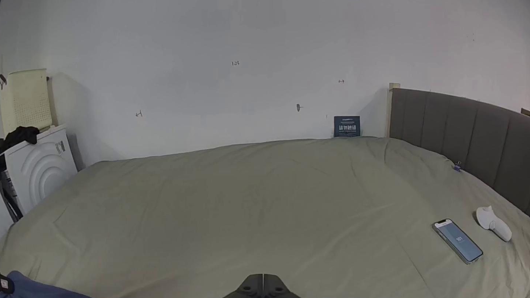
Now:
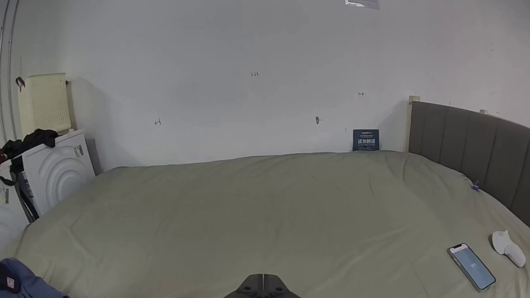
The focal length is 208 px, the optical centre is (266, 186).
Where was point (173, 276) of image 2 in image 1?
[159, 261]
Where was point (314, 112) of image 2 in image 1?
[295, 100]
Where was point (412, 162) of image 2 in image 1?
[393, 146]
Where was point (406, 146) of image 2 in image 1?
[386, 131]
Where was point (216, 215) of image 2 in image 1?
[199, 201]
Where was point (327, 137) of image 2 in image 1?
[308, 124]
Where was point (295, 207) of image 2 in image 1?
[278, 189]
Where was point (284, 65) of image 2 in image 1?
[265, 54]
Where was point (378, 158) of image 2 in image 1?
[359, 143]
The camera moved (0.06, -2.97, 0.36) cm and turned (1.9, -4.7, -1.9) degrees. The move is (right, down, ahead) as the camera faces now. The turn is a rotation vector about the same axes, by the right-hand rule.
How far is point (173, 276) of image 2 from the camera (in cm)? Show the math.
In image 1: (159, 261)
Lens distortion: too large to triangulate
Depth ≈ 38.3 cm
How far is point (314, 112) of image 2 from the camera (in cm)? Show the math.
In image 1: (295, 100)
Lens distortion: small
Corrected for the turn = (295, 100) rotated by (-1.9, 4.7, 1.9) degrees = (315, 108)
Shift in y = 108 − 112 = -4 px, too small to triangulate
Depth ≈ 110.5 cm
